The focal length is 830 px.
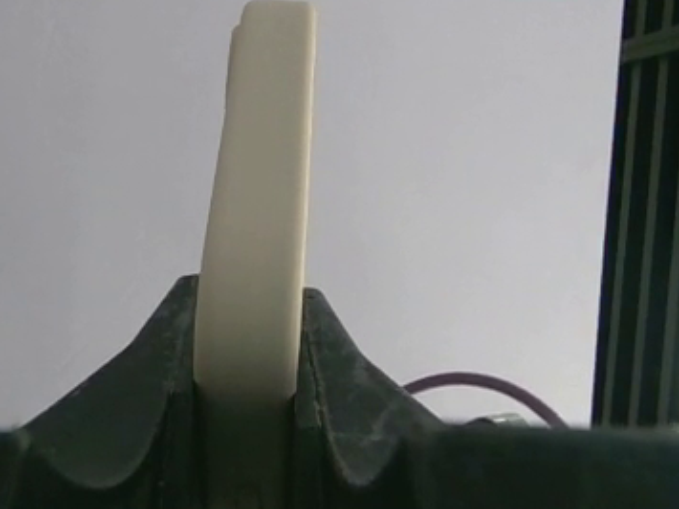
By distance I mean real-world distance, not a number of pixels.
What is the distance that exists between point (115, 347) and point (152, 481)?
33.05 inches

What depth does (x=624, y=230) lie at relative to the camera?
295.9 cm

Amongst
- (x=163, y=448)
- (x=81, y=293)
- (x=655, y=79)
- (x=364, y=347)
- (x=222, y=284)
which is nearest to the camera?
(x=163, y=448)

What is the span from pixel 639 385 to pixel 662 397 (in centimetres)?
11.6

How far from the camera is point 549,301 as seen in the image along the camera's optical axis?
0.993 m

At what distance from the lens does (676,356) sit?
271.5 centimetres

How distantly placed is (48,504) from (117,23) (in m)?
0.866

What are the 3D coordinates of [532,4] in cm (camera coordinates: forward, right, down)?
(94.8, 21.9, -28.6)

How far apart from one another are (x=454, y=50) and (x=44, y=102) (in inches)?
17.83

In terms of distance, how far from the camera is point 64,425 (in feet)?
0.262

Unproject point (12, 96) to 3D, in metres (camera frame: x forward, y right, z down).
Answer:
(0.820, -0.340, -0.163)

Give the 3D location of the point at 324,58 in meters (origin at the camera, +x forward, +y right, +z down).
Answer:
(0.896, -0.018, -0.215)

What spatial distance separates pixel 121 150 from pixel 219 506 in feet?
2.594

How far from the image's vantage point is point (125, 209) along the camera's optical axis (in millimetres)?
861

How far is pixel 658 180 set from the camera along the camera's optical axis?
2813 mm

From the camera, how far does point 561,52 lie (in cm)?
96.5

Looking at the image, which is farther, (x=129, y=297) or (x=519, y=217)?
(x=519, y=217)

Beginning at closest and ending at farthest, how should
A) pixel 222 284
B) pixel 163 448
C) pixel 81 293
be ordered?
1. pixel 163 448
2. pixel 222 284
3. pixel 81 293

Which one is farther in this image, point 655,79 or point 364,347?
point 655,79

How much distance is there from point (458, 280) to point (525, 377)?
0.465 ft

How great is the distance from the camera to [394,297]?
943 mm

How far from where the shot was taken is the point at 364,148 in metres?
0.917

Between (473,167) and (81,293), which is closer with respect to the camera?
(81,293)
